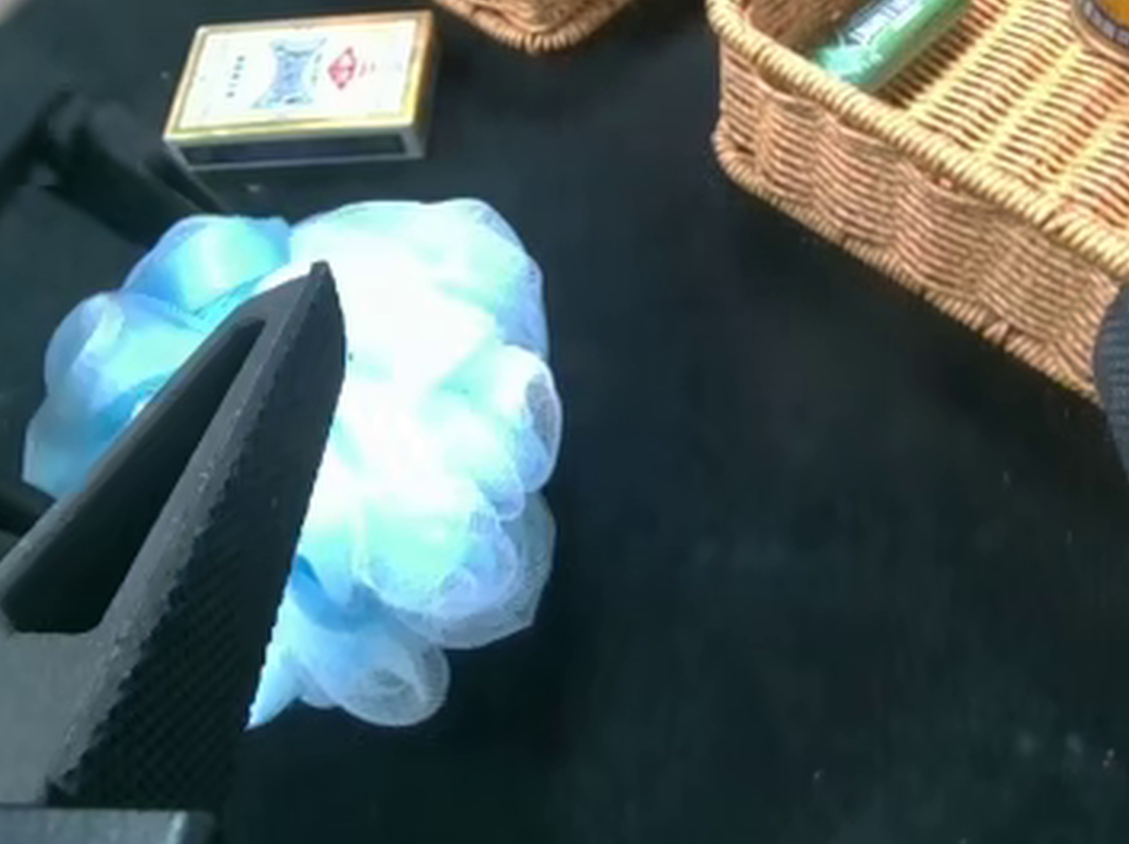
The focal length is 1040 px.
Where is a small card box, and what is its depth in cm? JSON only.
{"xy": [302, 78], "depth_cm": 39.5}
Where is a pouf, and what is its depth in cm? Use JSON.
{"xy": [426, 433], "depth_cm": 23.5}
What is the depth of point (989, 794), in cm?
26.3
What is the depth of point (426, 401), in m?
0.24
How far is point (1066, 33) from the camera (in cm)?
39.2
